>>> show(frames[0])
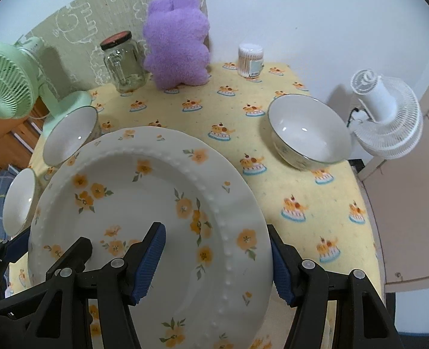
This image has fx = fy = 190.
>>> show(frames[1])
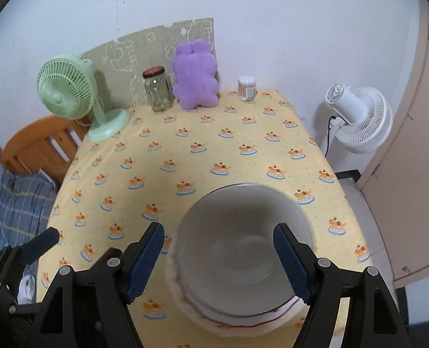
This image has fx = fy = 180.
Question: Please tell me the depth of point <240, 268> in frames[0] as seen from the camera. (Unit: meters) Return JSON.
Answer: {"answer_m": 0.085}

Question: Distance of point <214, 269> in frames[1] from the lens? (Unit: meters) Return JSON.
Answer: {"answer_m": 0.155}

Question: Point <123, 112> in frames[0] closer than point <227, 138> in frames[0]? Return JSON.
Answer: {"answer": false}

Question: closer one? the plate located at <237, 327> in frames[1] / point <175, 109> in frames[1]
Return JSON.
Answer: {"answer": "plate located at <237, 327> in frames[1]"}

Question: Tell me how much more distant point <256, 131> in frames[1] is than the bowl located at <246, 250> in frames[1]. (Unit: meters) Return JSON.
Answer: {"answer_m": 0.269}

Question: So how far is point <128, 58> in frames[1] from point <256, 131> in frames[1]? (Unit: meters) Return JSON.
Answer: {"answer_m": 0.481}

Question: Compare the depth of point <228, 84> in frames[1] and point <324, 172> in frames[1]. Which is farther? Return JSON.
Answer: {"answer": "point <228, 84> in frames[1]"}

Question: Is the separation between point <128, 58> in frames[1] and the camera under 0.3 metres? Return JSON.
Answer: {"answer": false}

